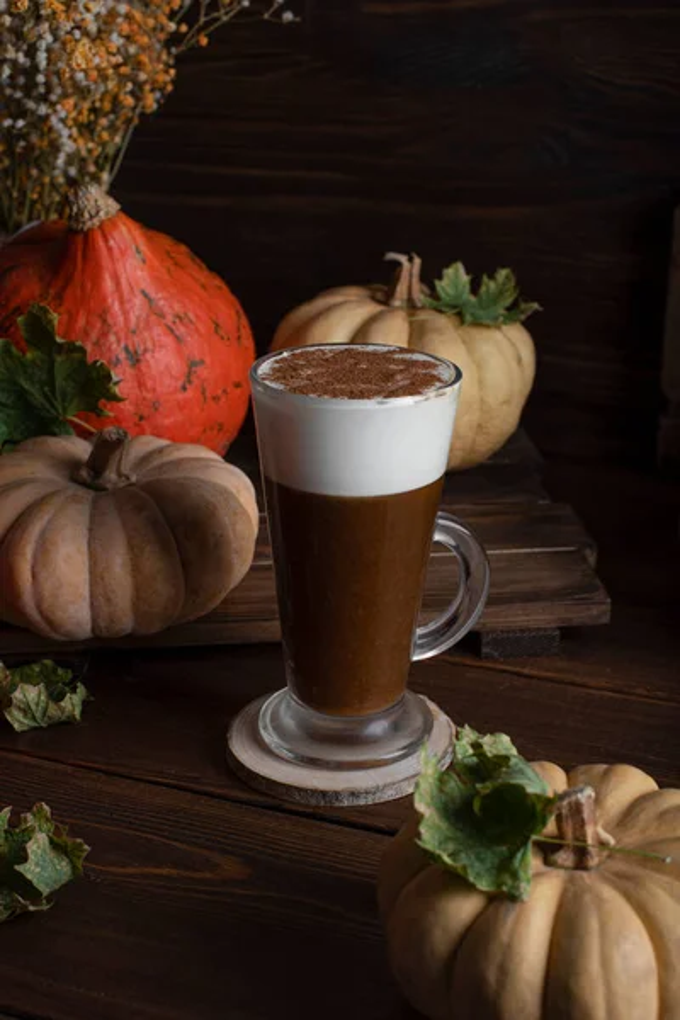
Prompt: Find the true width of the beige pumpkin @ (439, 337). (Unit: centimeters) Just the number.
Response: 11.0

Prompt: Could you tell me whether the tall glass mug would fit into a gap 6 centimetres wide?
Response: nope

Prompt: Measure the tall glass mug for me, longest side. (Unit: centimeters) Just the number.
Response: 15.7

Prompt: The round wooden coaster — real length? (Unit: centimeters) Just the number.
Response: 8.0

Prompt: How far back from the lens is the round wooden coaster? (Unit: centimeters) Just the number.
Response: 80.0

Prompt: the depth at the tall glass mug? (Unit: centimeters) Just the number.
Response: 79.4

